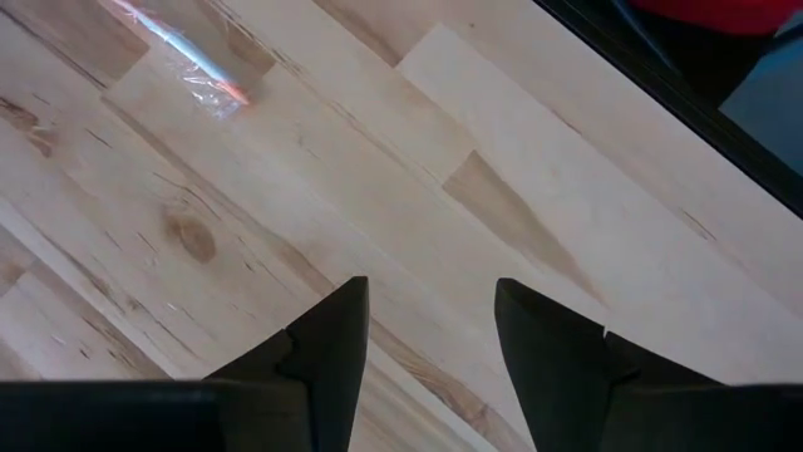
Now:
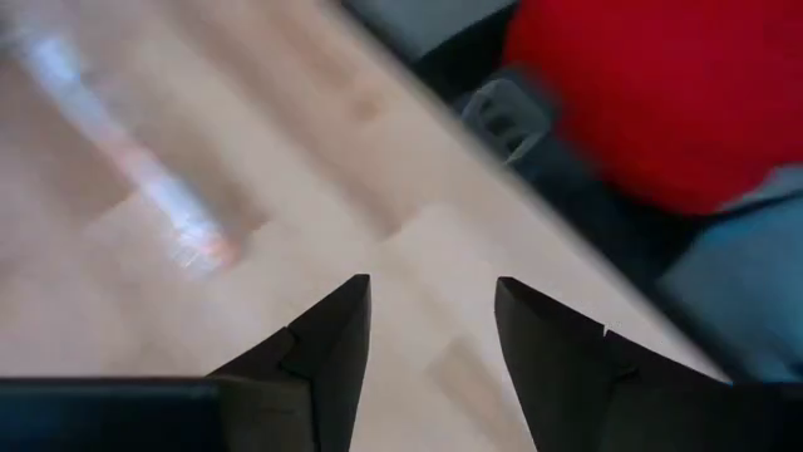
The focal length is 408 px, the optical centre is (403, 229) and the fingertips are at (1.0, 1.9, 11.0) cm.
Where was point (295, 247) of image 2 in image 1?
[305, 85]
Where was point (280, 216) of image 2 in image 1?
[284, 56]
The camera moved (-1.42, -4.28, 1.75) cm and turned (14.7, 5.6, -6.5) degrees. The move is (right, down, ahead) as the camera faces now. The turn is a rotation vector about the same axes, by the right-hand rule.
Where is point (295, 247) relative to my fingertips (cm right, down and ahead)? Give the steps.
In image 1: (305, 85)
Lens distortion: small
Without the rotation = (305, 85) rotated by (-14.7, -5.6, 6.5) degrees = (279, 181)
Disparity in y = 181 - 247 = -66 px
Pixels from centre = 181 - 229 = -48 px
Depth = (focal length * move down - pixels from centre * move ahead) / disparity = (408 * (-4.28) - (-48) * 1.75) / (-66) = (-1746.24 - (-84)) / (-66) = -1662.24 / (-66) = 25.2 cm
Right of the camera = (x - centre x) * depth / focal length = (295 - 403) * 25.2 / 408 = -6.7 cm
Down from the camera = (y - centre y) * depth / focal length = (247 - 229) * 25.2 / 408 = 1.1 cm
Offset = (right, down, depth) - fingertips = (-6.7, 1.1, 25.2) - (1.0, 1.9, 11.0) = (-7.7, -0.8, 14.2) cm
Between the fingers? no
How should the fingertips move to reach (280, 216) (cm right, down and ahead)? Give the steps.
In image 1: (284, 56)
Lens distortion: small
Without the rotation = (284, 56) rotated by (-14.7, -5.6, 6.5) degrees = (264, 153)
Disparity in y = 153 - 216 = -63 px
Pixels from centre = 153 - 229 = -76 px
Depth = (focal length * move down - pixels from centre * move ahead) / disparity = (408 * (-4.28) - (-76) * 1.75) / (-63) = (-1746.24 - (-133)) / (-63) = -1613.24 / (-63) = 25.6 cm
Right of the camera = (x - centre x) * depth / focal length = (280 - 403) * 25.6 / 408 = -7.7 cm
Down from the camera = (y - centre y) * depth / focal length = (216 - 229) * 25.6 / 408 = -0.8 cm
Offset = (right, down, depth) - fingertips = (-7.7, -0.8, 25.6) - (1.0, 1.9, 11.0) = (-8.7, -2.7, 14.6) cm
Between the fingers? no
